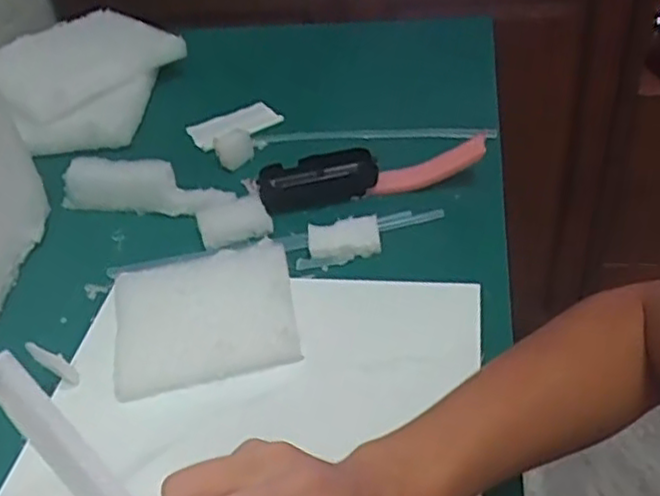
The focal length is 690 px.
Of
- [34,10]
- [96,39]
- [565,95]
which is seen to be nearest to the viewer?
[96,39]

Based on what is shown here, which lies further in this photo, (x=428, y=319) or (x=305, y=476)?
(x=428, y=319)

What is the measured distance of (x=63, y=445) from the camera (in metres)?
0.27

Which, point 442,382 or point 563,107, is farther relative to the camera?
point 563,107

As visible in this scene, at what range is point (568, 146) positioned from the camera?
139.8 centimetres

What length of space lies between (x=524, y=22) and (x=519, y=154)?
1.311 feet

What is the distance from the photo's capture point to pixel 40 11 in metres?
1.03

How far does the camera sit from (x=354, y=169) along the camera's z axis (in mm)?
662

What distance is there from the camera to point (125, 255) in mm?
620

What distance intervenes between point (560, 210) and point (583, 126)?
0.17 m

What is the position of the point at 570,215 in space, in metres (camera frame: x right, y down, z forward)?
(0.480, -0.065, 1.380)

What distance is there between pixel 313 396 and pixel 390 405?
0.05 meters

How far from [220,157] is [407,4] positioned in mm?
451

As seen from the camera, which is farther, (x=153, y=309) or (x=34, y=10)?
(x=34, y=10)

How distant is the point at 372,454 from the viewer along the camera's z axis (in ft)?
1.10

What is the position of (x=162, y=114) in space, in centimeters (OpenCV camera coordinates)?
(-19.5, -15.5, 80.5)

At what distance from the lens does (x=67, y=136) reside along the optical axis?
0.75 metres

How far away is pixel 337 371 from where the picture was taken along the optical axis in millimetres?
489

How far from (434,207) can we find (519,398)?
0.27 meters

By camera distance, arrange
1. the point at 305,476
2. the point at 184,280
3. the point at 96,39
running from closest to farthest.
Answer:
the point at 305,476 < the point at 184,280 < the point at 96,39

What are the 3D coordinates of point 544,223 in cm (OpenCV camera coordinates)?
(43.0, -4.9, 138.7)

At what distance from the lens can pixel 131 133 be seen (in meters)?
0.76

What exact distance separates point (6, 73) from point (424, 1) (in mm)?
563
